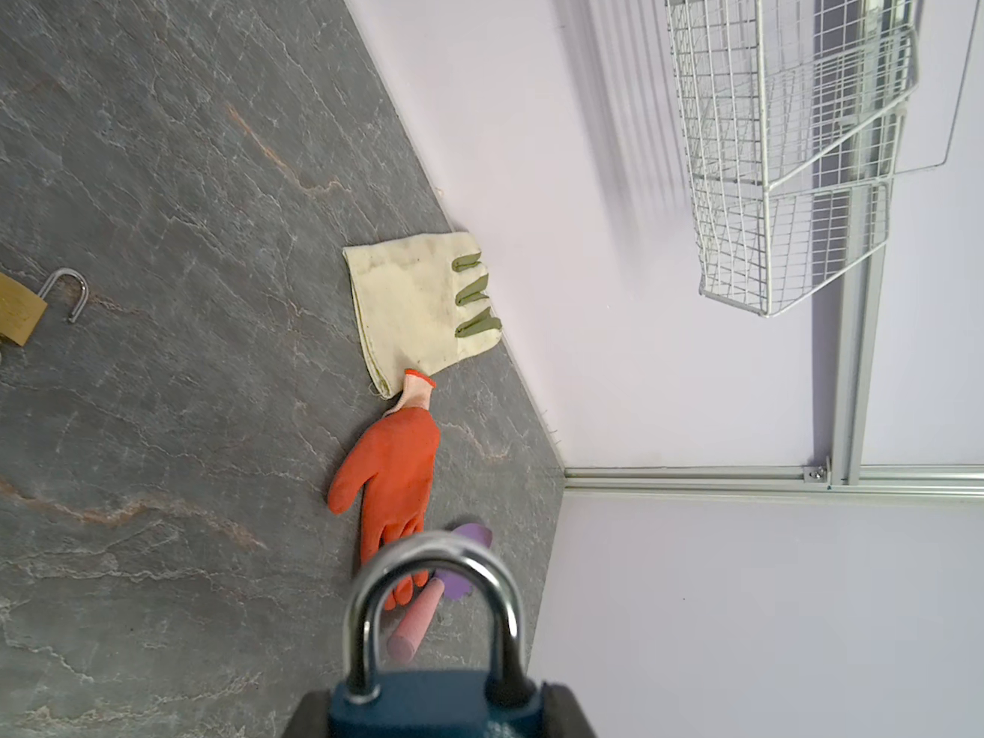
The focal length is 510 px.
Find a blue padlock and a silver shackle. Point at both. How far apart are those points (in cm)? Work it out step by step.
Blue padlock: pixel (432, 733), depth ≈ 8.2 cm
Silver shackle: pixel (432, 549), depth ≈ 9.0 cm
Difference in the image plane ≈ 2.6 cm
Depth difference = 9.0 − 8.2 = 0.8 cm
Distance = √(difference in the image plane² + depth difference²) = √(2.6² + 0.8²) = 2.7 cm
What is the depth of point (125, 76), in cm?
29.3
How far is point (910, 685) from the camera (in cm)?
58.0
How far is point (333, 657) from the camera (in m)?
0.41
